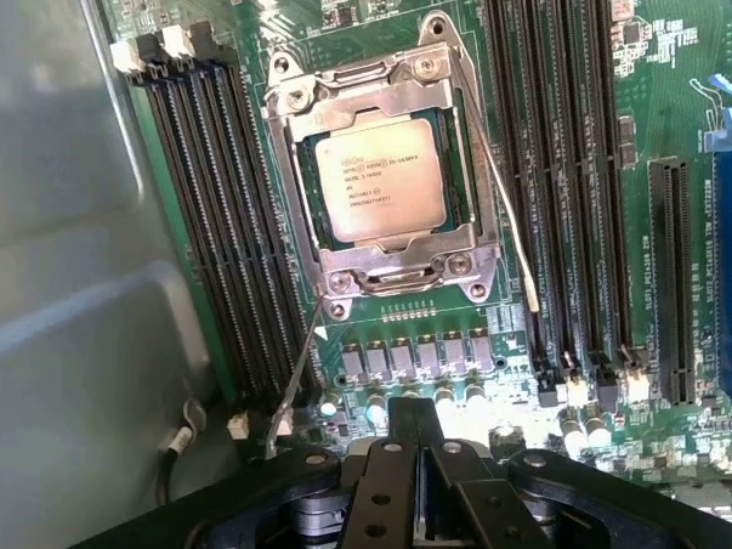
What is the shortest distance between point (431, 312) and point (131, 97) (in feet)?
0.464

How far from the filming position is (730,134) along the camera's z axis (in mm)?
144

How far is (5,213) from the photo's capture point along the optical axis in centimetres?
13.1

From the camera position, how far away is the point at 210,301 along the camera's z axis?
20.2 centimetres

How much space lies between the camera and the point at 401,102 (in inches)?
6.37

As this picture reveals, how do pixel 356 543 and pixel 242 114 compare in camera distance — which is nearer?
pixel 356 543

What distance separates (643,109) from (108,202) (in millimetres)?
186

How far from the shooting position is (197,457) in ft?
0.644

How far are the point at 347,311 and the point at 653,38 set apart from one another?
0.140 meters

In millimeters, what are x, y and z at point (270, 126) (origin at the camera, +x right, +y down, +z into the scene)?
(-35, -54, 175)

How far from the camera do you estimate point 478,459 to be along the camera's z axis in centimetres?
10.4

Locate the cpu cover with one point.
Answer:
(362, 92)

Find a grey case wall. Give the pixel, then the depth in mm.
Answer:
(56, 284), 144 mm

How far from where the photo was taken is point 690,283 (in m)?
0.163

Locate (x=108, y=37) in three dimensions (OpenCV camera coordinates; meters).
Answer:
(-0.096, -0.089, 0.178)

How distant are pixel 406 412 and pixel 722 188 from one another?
0.128 m

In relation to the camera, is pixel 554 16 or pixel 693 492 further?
pixel 693 492

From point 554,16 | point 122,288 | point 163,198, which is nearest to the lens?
point 554,16

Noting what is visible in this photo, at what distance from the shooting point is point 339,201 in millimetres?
174
